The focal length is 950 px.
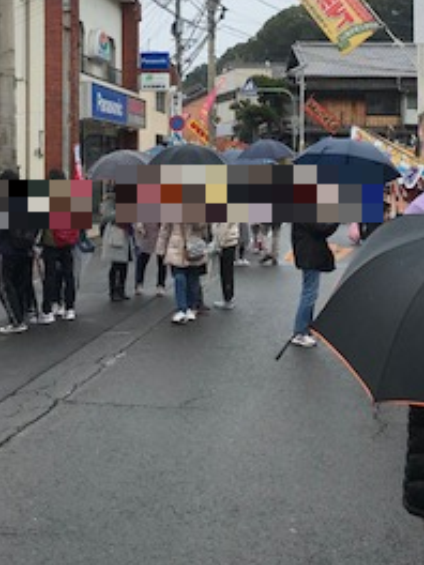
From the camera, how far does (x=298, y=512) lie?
5.45 m

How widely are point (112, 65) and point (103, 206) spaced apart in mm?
19021

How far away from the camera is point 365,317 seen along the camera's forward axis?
292cm

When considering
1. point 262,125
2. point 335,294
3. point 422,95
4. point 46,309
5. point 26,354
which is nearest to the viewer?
point 335,294

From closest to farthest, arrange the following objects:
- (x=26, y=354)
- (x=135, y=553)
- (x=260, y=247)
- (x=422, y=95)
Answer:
(x=135, y=553), (x=26, y=354), (x=260, y=247), (x=422, y=95)

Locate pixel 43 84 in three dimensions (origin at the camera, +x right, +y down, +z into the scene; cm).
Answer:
(-469, -551, 2597)

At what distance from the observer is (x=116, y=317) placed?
12.1m

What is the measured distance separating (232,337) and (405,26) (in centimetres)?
5445

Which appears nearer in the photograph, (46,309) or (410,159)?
(46,309)

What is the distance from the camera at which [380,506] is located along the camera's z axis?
5.57 metres

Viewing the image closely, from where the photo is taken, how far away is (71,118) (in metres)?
26.7

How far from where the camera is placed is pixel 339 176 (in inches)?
395

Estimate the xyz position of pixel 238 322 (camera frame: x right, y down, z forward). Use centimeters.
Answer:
(32, 45, 1156)

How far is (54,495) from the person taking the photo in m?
5.72

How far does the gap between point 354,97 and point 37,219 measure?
40.8 metres

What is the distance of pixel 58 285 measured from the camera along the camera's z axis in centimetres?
1184

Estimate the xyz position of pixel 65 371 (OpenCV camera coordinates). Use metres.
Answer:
(-1.36, 0.80, 9.01)

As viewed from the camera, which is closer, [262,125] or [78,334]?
[78,334]

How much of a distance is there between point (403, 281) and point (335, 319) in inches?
10.4

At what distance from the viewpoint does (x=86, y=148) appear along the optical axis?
32.2 m

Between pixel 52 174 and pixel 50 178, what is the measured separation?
0.22 m

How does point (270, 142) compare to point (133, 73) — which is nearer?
point (270, 142)

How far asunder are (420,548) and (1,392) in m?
4.29
